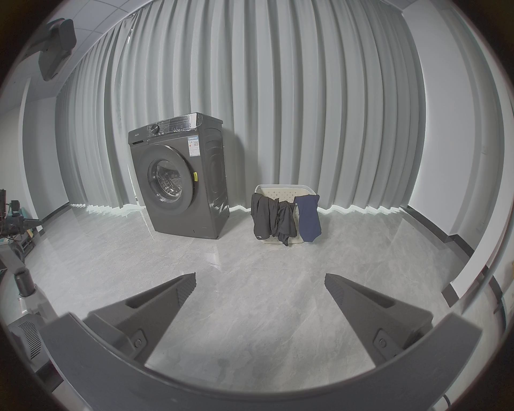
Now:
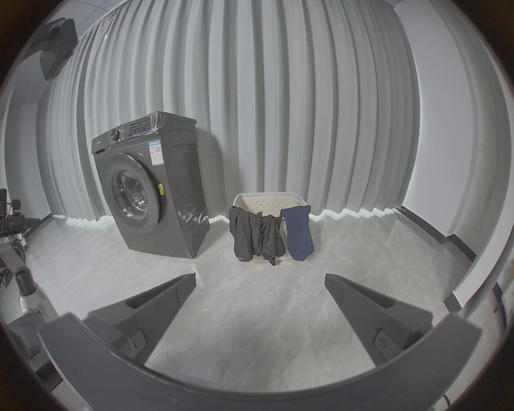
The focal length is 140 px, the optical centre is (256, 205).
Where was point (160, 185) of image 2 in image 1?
[195, 173]
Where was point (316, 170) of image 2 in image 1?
[326, 167]
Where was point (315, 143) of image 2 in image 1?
[326, 143]
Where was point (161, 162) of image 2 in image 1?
[198, 154]
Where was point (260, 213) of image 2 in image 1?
[277, 199]
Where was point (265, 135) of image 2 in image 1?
[281, 135]
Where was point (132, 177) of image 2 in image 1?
[165, 167]
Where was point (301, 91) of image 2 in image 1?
[314, 97]
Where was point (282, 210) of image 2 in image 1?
[295, 197]
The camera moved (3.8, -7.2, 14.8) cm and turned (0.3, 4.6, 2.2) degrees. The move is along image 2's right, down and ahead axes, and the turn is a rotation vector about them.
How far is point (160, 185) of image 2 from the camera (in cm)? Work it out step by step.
Same point in image 1: (195, 173)
Lens distortion: too large to triangulate
Depth by eye ~ 58.8 cm
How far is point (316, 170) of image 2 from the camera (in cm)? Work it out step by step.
Same point in image 1: (326, 167)
Lens distortion: too large to triangulate
Depth by eye ~ 110.8 cm
